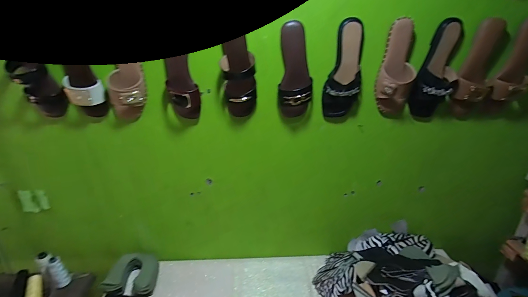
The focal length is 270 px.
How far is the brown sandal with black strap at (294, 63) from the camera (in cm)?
71.6
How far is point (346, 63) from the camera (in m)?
0.689
